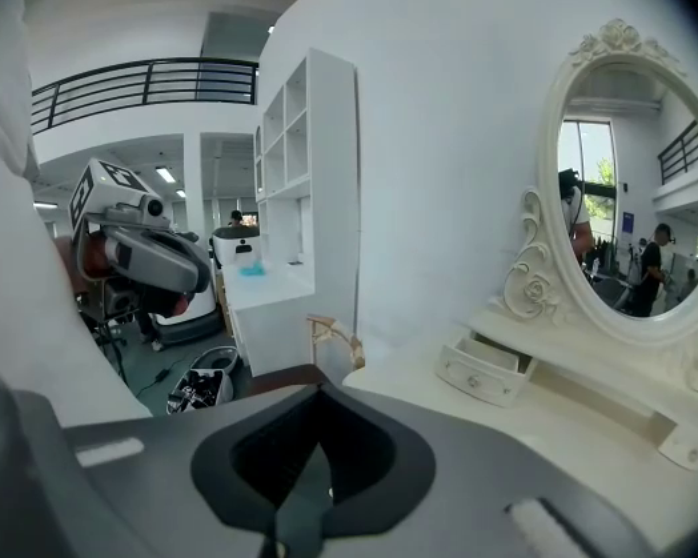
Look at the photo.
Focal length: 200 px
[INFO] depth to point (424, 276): 77 centimeters
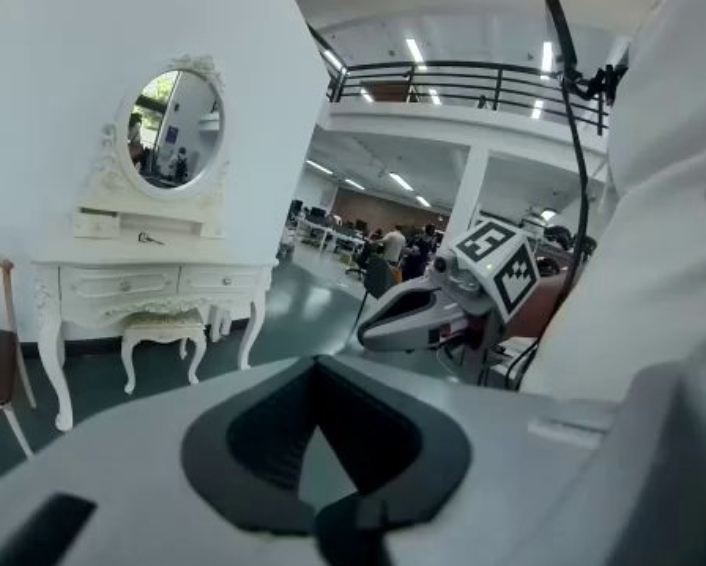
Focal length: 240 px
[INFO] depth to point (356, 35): 304 centimeters
